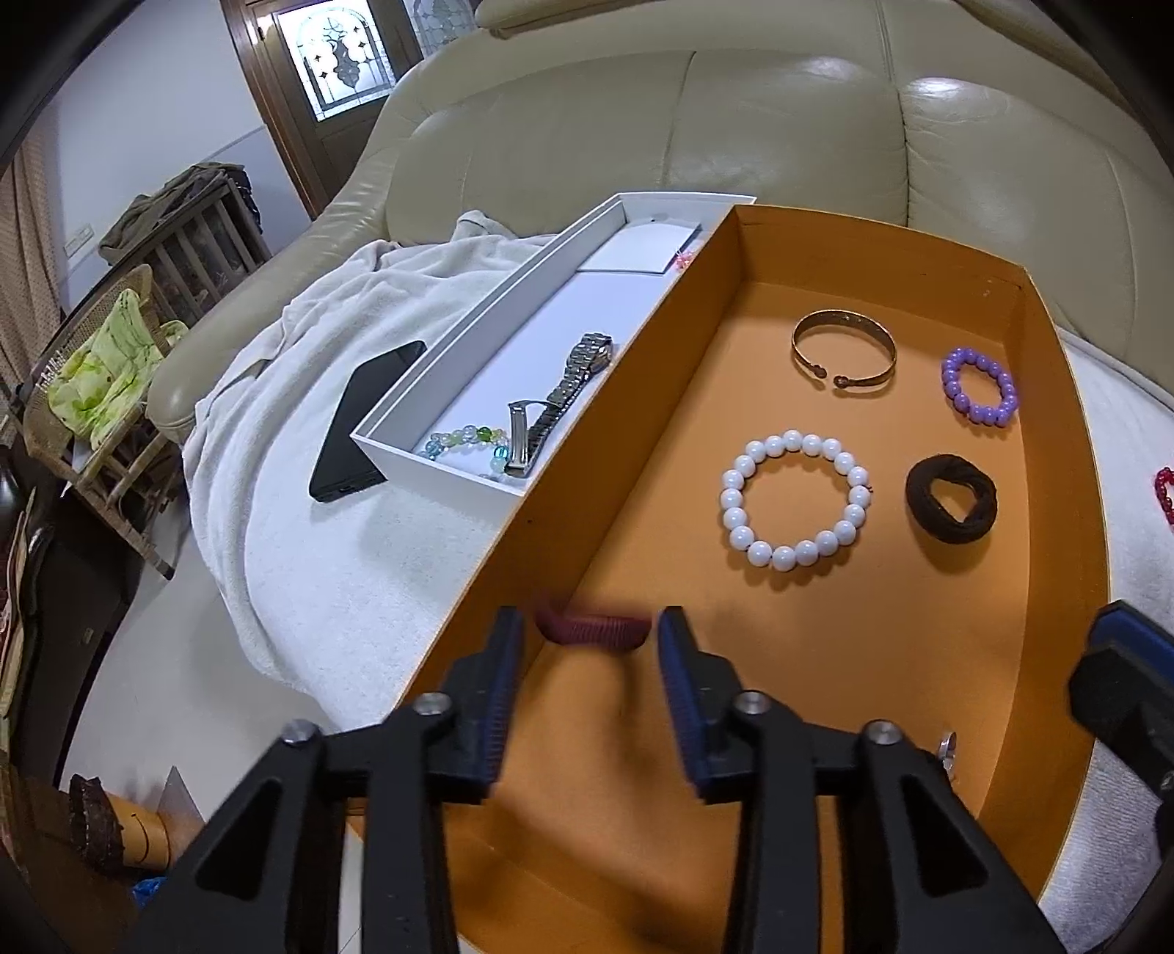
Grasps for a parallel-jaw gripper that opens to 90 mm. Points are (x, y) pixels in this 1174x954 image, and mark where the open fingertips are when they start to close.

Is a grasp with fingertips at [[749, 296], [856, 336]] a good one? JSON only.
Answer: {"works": false, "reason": "slips"}

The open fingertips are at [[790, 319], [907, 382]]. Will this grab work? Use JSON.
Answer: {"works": true}

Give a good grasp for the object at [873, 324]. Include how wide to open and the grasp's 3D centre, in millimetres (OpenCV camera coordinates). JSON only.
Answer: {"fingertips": [[780, 331], [911, 368]], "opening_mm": 79, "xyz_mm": [143, -86, 210]}

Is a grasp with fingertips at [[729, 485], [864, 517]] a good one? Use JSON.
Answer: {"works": false, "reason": "too_narrow"}

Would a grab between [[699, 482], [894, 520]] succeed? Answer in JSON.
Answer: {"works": true}

